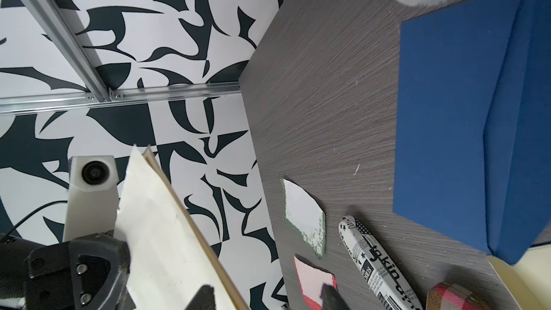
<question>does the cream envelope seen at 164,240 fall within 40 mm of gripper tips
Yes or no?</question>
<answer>no</answer>
